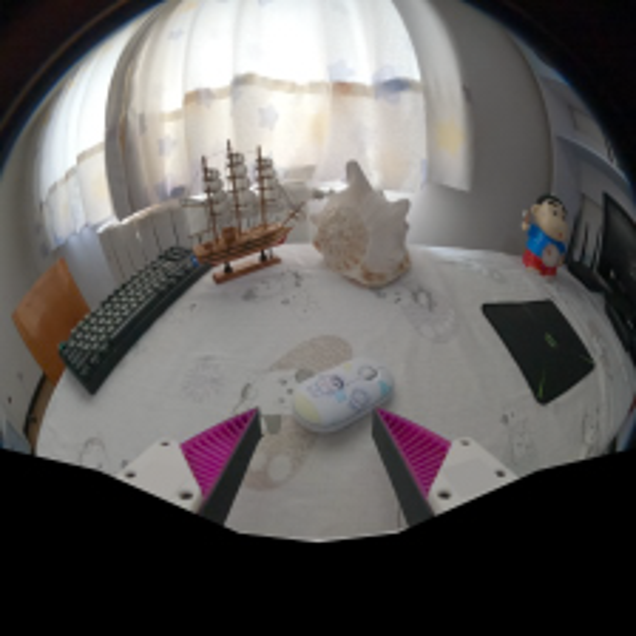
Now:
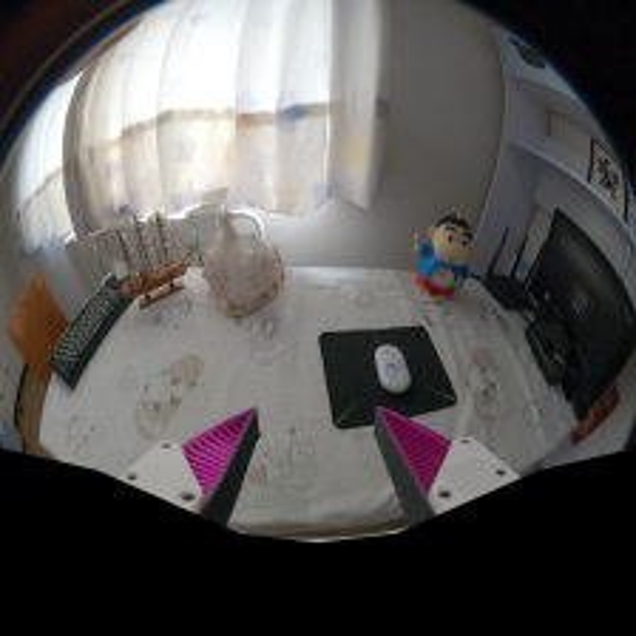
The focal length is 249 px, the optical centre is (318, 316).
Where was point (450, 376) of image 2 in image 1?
[584, 343]
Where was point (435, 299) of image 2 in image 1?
[546, 278]
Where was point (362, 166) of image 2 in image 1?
[457, 147]
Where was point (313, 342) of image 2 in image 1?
[478, 314]
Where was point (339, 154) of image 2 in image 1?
[432, 136]
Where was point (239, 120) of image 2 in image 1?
[335, 88]
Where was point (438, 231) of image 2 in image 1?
[542, 207]
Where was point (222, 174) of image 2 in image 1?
[308, 150]
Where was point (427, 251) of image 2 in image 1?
[533, 229]
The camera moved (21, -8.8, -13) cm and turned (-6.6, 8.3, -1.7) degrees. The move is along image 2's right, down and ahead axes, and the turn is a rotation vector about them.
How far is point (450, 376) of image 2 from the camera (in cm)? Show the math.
Same point in image 1: (584, 343)
Lens distortion: too large to triangulate
Estimated depth ≈ 45.3 cm
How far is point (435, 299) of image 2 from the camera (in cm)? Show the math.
Same point in image 1: (546, 278)
Lens distortion: too large to triangulate
Estimated depth ≈ 61.9 cm
